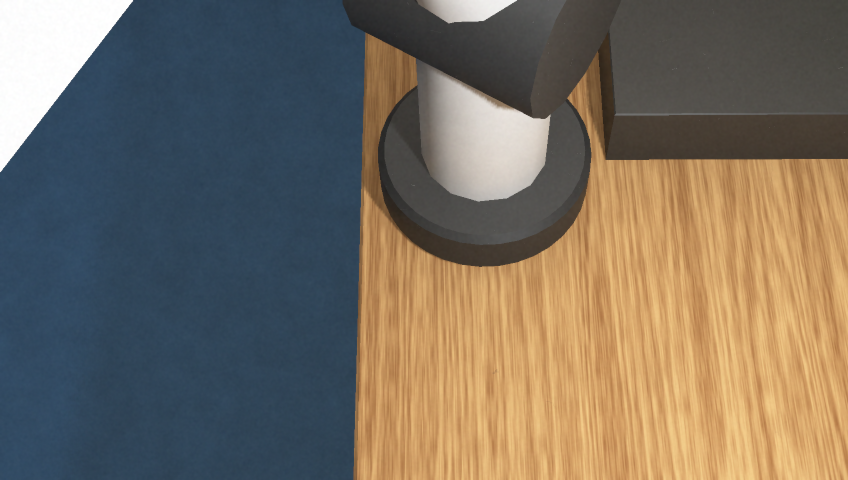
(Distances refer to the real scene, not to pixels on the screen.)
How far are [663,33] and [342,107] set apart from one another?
3.850 ft

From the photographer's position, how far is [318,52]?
1891 millimetres

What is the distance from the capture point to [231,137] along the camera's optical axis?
1816 millimetres

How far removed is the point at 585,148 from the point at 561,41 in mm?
166

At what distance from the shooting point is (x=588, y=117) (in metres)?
0.731

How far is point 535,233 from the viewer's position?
65.7 centimetres

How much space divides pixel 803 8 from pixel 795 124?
79 millimetres

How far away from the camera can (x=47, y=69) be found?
24.8 centimetres

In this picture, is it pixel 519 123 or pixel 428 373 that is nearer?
pixel 519 123

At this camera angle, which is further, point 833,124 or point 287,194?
point 287,194

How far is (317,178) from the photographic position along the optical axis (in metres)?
1.776

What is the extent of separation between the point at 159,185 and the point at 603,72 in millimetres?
1173

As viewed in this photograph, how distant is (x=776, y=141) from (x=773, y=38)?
62mm

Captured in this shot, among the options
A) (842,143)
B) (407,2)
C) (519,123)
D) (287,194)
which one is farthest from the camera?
(287,194)

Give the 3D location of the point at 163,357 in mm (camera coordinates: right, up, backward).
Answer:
(-367, -166, -1642)

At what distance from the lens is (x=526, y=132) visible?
615 mm

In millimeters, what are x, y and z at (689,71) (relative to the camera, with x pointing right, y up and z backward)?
(156, 99, -685)

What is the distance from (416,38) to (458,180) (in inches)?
5.13

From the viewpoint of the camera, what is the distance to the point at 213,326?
1662 mm

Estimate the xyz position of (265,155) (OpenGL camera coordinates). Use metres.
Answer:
(-0.245, 0.131, -1.798)

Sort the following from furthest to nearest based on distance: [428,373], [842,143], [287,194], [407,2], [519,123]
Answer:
[287,194] → [842,143] → [428,373] → [519,123] → [407,2]

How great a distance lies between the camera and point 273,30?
1.915 meters

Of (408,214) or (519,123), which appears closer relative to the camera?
(519,123)
